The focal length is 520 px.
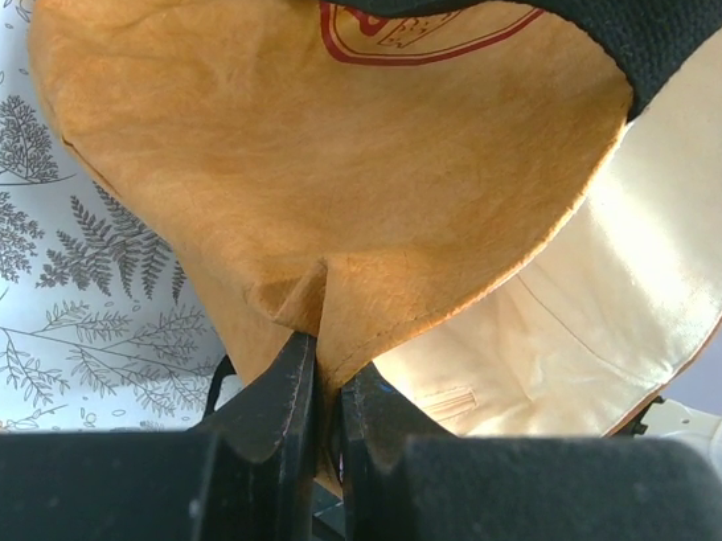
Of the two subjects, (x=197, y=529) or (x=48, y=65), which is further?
(x=48, y=65)

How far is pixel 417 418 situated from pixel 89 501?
60mm

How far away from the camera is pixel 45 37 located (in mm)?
242

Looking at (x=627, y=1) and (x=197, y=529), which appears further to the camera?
(x=627, y=1)

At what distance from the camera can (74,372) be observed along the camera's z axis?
0.297m

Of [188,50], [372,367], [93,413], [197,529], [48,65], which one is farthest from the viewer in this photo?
[93,413]

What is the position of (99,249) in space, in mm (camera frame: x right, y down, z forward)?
(-154, -13, 297)

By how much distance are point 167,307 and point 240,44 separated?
6.56 inches

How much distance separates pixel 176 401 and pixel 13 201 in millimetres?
161

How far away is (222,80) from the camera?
267 mm

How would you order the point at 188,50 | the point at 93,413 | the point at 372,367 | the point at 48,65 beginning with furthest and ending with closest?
1. the point at 93,413
2. the point at 188,50
3. the point at 48,65
4. the point at 372,367

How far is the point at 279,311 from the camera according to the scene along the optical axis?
5.26 inches

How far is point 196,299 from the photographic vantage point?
13.46 inches

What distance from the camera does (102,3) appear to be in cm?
25.7

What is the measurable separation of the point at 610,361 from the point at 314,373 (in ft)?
0.799

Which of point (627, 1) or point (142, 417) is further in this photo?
point (142, 417)

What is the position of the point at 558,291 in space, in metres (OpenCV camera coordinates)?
(0.112, 0.012, 0.299)

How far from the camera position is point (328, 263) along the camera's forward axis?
126mm

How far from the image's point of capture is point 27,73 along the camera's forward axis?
10.17 inches

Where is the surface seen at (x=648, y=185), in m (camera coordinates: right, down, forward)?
(0.150, -0.044, 0.279)

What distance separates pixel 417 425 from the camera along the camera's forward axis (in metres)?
0.081

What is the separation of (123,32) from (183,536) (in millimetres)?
288

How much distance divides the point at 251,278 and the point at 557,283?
0.207 m
